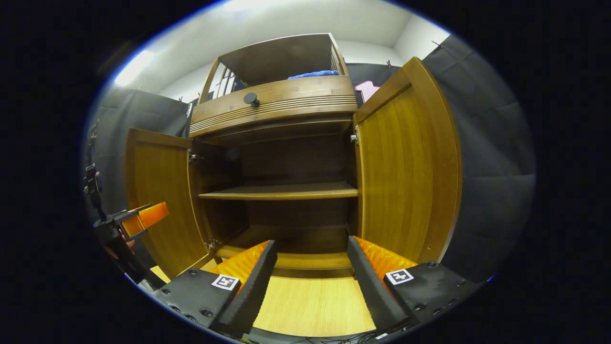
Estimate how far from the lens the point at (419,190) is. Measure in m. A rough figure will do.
0.14 m.
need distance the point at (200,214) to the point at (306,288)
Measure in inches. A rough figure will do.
18 in.
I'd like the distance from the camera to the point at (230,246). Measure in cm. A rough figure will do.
52 cm.
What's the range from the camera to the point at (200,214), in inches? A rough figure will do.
17 in.
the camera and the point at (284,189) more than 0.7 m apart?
No.
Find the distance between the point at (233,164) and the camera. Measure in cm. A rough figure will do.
69 cm.
